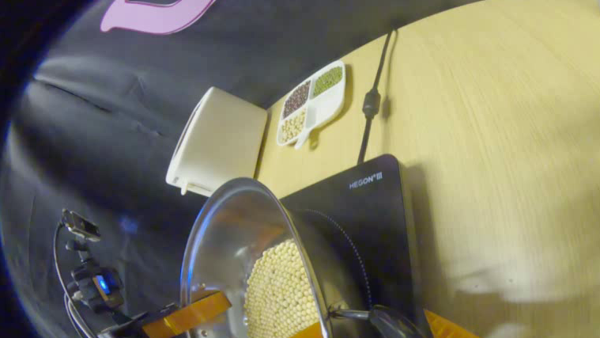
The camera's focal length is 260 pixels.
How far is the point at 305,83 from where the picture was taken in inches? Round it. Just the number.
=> 18
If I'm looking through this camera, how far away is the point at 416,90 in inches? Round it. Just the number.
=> 11
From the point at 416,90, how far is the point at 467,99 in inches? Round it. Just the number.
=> 3
